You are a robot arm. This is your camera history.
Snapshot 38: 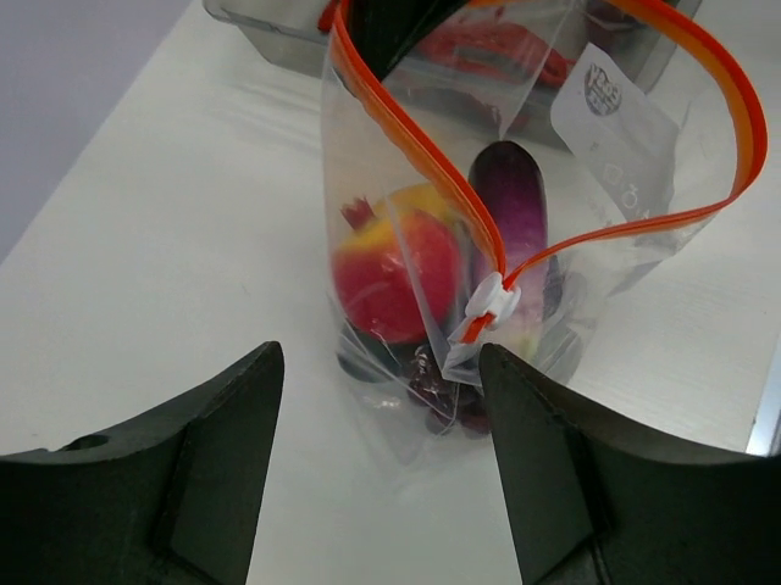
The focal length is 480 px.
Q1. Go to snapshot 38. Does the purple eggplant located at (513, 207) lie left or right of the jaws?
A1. Right

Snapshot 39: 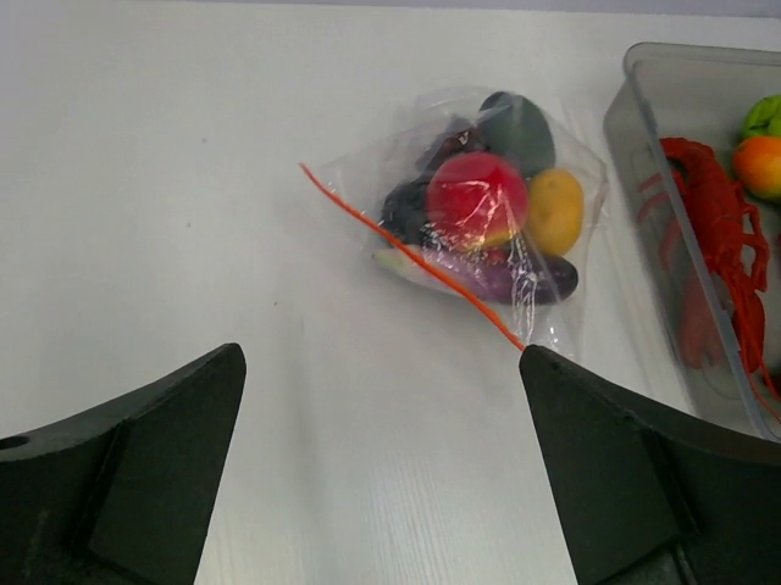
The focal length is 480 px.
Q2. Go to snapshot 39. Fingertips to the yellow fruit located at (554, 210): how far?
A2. 31.0cm

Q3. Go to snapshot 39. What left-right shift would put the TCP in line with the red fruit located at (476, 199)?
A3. Right by 6.4cm

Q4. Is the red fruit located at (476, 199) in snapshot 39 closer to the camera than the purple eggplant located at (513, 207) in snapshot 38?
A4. No

